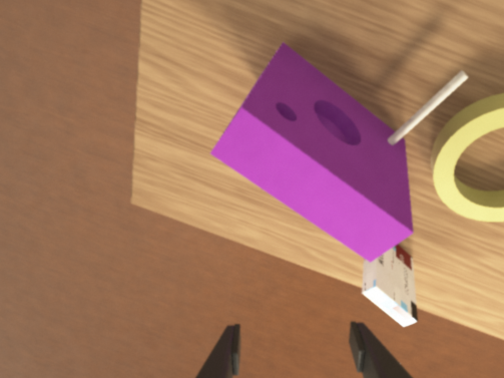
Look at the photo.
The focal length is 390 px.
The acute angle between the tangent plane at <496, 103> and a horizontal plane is 90 deg.
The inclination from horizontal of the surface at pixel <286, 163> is 0 deg.
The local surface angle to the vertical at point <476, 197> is 0 deg.
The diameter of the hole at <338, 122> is 4 centimetres.
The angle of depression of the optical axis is 51 deg.
